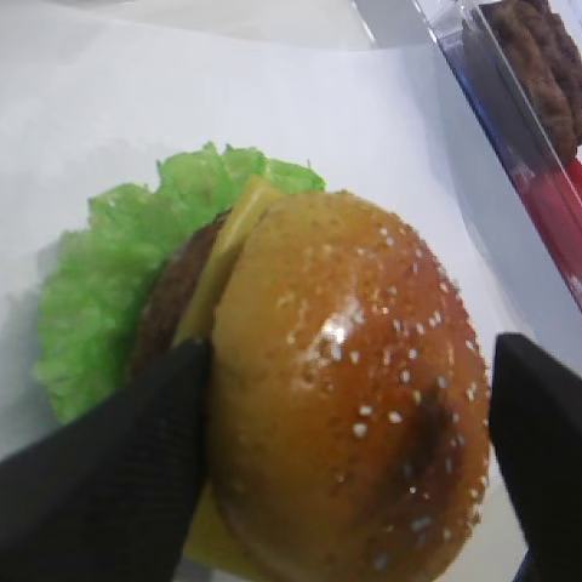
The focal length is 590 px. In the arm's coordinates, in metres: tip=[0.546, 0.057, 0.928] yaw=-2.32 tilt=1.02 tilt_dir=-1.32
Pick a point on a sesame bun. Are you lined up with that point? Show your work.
Sesame bun: at (349, 394)
Spot straight below the gripper: (354, 400)
Gap right in the picture ≈ -0.016 m
Gap up in the picture ≈ -0.004 m
Picture right, in the arm's axes = (cos(yaw), sin(yaw)) = (cos(-2.32), sin(-2.32)) = (-0.681, -0.732)
Picture up, in the arm's axes = (-sin(yaw), cos(yaw)) = (0.732, -0.681)
Move = gap right × picture right + gap up × picture up = -0.016 × (-0.681, -0.732) + (-0.004) × (0.732, -0.681) = (0.008, 0.014) m
New position = tip + move = (0.546, 0.057) + (0.008, 0.014) = (0.554, 0.071) m
Length of the move = √(0.008² + 0.014²) = 0.016 m
Lined up (within 0.02 m)? 0.016 < 0.02, so yes
